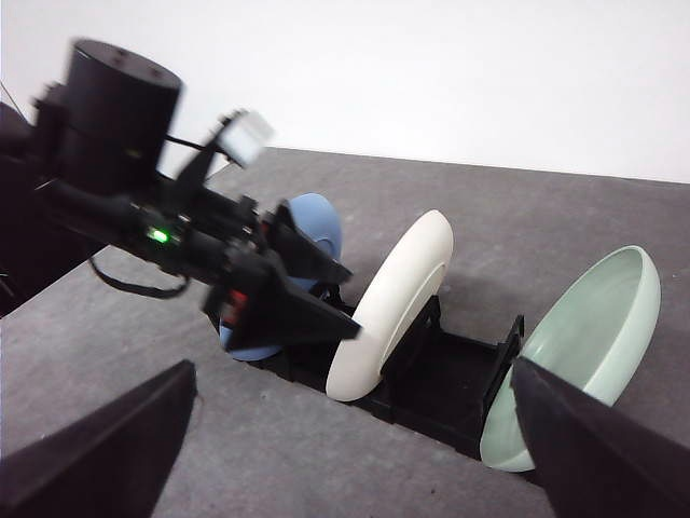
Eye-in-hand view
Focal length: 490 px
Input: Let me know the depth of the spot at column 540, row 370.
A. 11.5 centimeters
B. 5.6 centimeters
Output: A
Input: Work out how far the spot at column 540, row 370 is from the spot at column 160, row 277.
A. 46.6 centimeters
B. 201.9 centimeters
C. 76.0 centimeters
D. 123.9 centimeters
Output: C
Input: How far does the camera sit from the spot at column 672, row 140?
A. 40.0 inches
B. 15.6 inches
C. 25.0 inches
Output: C
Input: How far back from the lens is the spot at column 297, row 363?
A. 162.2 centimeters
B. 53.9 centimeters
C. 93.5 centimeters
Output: B
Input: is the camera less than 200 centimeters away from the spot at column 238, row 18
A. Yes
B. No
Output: A
